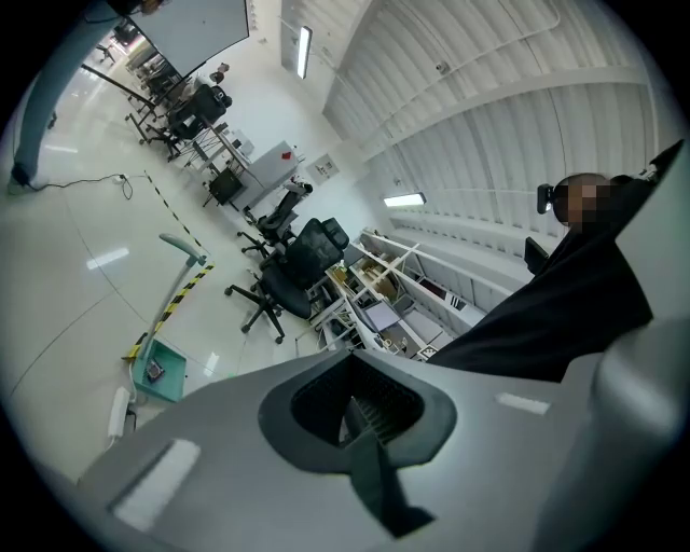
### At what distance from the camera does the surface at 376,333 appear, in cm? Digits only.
136.0

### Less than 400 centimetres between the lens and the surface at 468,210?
yep

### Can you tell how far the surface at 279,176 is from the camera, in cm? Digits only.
280.7

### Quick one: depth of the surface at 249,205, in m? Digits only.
2.984

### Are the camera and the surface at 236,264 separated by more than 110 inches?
nope

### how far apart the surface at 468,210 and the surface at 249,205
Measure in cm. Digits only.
410.4

